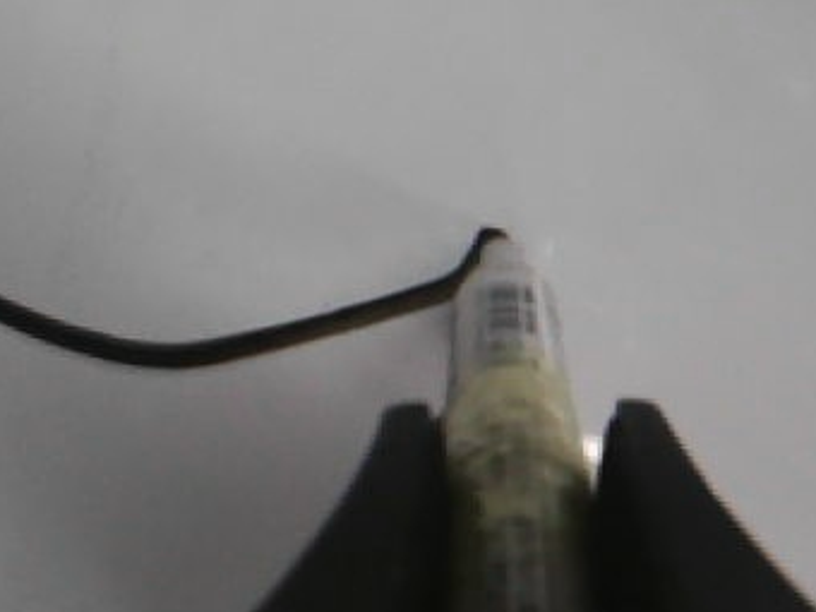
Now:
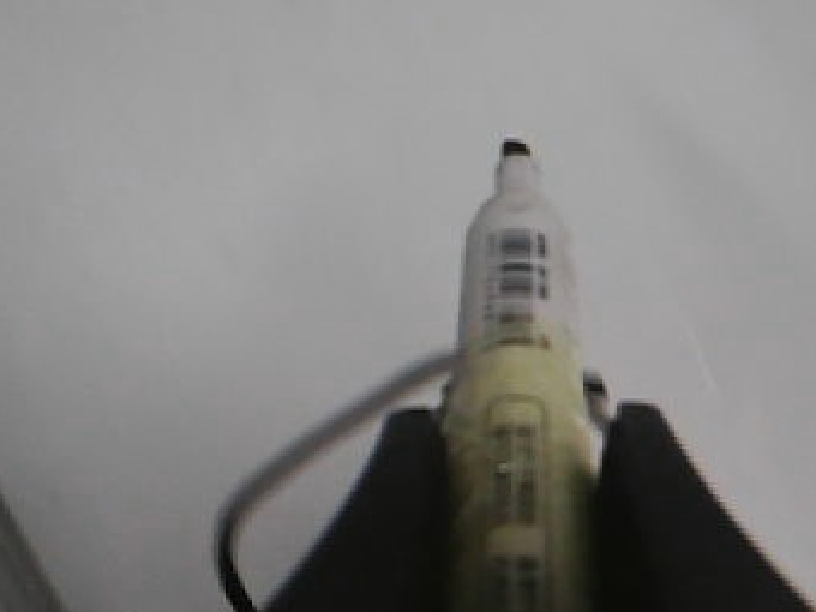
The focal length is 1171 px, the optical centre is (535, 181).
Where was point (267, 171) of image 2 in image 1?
out of view
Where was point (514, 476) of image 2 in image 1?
moved
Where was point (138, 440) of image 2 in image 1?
out of view
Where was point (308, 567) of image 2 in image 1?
on the gripper
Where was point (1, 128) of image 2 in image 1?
out of view
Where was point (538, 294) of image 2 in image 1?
moved
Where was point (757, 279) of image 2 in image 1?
out of view
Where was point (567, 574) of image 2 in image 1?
on the gripper
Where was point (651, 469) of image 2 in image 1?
on the gripper
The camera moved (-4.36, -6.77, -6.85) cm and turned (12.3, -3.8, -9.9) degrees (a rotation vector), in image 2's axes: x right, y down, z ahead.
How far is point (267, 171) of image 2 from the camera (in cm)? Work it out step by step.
Match in image 1: out of view, so can't triangulate
Depth by eye ≈ 26.5 cm
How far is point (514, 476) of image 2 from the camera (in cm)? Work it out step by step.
Match in image 1: it moved, so can't triangulate
Depth by eye ≈ 10.5 cm
